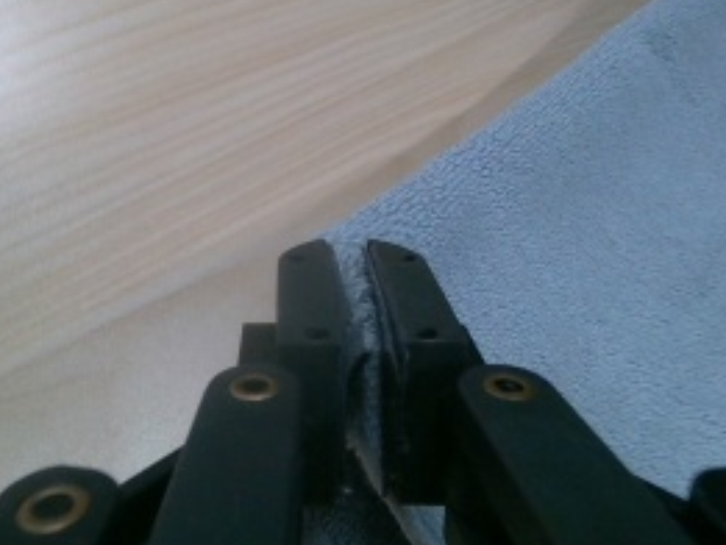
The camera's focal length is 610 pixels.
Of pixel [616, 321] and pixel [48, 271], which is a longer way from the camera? pixel [616, 321]
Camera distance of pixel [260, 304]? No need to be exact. 160 millimeters
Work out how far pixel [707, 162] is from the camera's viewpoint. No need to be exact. 241 millimeters
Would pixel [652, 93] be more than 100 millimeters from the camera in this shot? yes
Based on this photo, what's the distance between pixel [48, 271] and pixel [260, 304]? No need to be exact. 55 millimeters
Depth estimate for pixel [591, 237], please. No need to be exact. 204 millimeters
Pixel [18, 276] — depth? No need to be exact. 141 millimeters
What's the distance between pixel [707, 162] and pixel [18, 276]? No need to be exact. 240 millimeters
